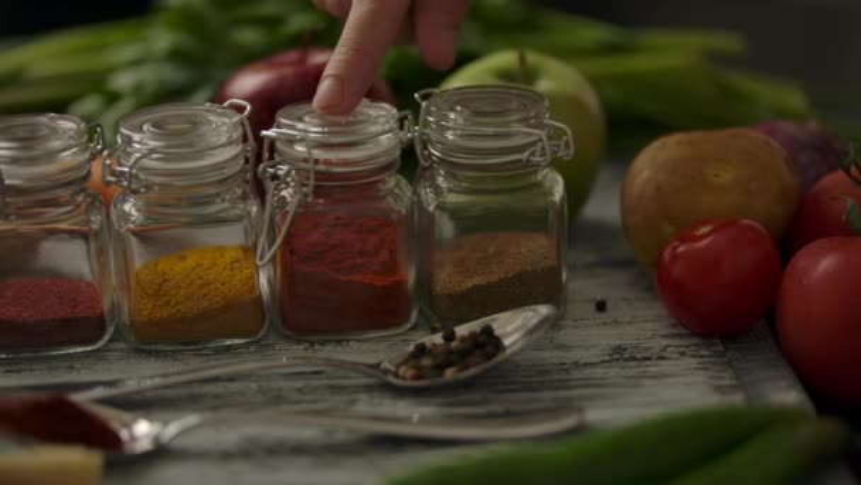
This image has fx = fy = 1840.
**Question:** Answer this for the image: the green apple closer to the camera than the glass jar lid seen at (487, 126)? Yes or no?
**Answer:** No.

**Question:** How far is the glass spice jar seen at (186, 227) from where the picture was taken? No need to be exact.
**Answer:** Depth: 24 inches.

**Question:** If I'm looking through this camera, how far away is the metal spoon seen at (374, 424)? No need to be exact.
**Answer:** That's 22 inches.

